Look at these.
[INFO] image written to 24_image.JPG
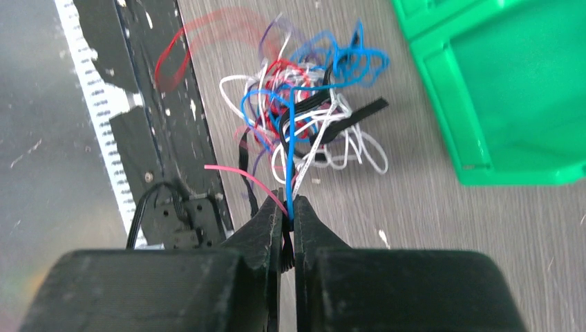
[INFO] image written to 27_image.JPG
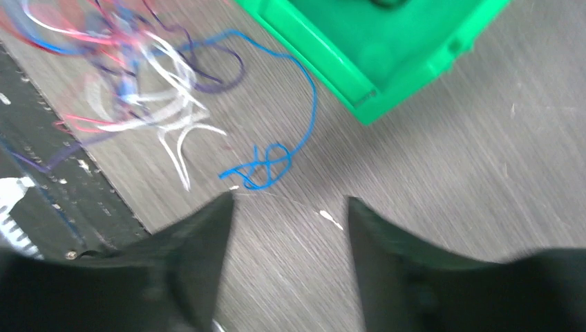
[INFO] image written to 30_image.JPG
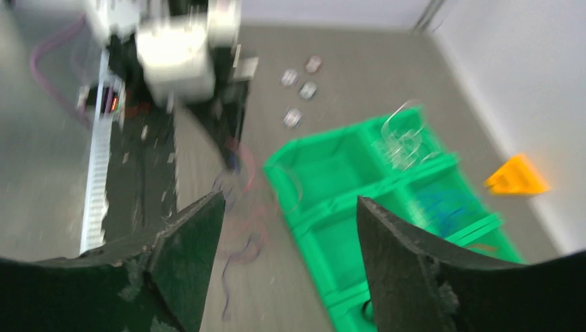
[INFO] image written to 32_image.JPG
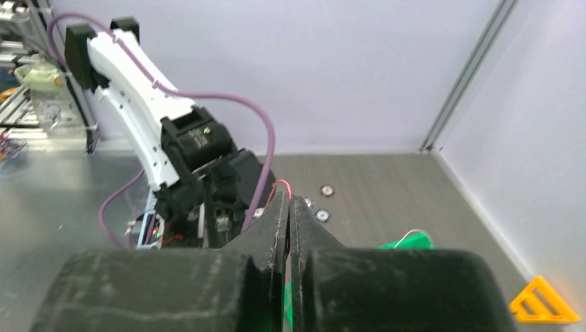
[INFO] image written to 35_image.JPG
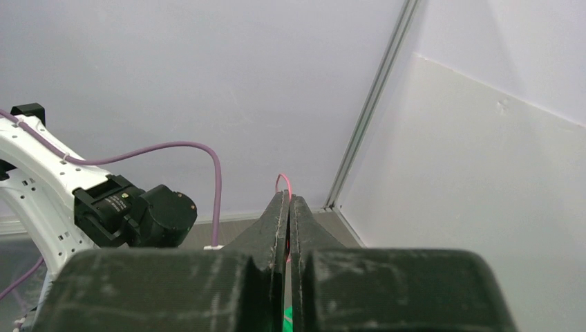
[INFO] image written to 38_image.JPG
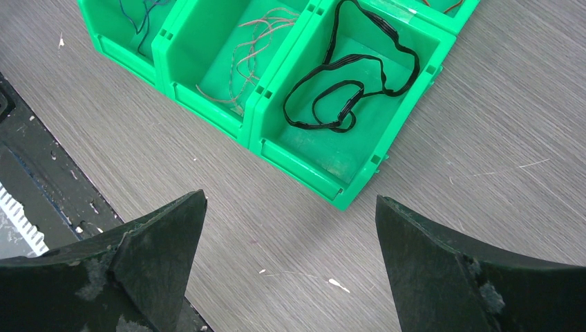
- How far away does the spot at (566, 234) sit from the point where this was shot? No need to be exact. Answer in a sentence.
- I'd say 30 cm.
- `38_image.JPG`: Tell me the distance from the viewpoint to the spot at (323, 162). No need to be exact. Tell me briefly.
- Approximately 34 cm.
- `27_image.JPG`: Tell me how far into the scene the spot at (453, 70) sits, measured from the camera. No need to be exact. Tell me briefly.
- Somewhere near 23 cm.
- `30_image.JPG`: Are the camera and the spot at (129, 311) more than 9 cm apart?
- No.
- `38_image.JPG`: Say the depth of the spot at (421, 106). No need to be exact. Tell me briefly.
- About 33 cm.
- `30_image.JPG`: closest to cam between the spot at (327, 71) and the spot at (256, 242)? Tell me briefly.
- The spot at (256, 242), it seems.
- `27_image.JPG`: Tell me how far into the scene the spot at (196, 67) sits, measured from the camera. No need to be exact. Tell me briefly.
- Close to 25 cm.
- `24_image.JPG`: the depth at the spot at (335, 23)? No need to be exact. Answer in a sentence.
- The spot at (335, 23) sits about 26 cm away.
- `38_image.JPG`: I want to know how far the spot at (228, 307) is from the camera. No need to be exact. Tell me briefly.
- Depth: 36 cm.
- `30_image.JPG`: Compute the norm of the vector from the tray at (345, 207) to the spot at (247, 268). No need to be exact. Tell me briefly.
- 17 cm or so.
